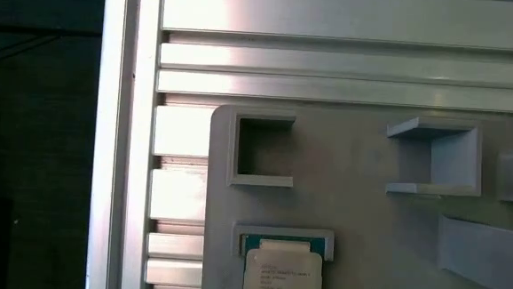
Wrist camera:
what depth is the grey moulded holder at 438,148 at approximately 20.3 centimetres
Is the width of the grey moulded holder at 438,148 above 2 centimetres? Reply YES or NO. YES
